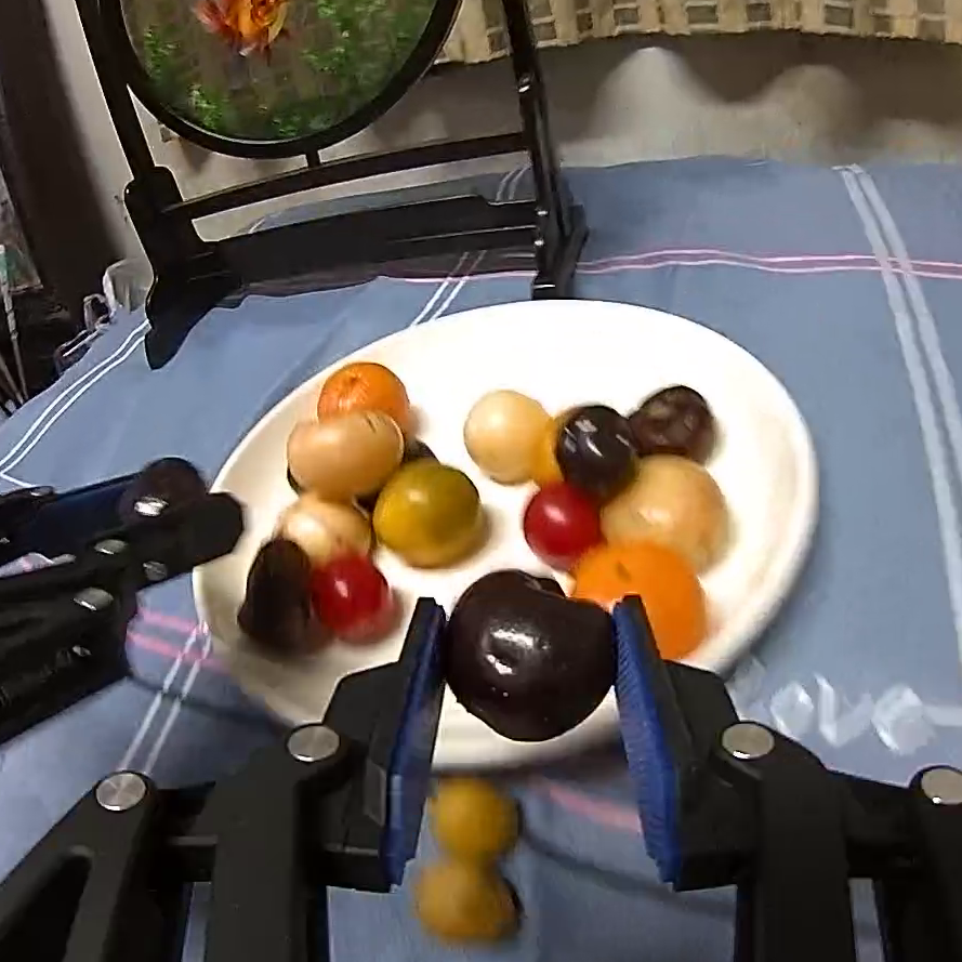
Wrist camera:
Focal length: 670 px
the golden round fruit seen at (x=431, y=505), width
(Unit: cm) 4.2 cm
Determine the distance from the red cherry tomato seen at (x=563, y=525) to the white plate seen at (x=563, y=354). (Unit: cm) 13.0 cm
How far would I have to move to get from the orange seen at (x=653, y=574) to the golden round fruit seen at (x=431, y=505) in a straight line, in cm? 9.1 cm
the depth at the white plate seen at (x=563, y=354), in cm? 34.4 cm
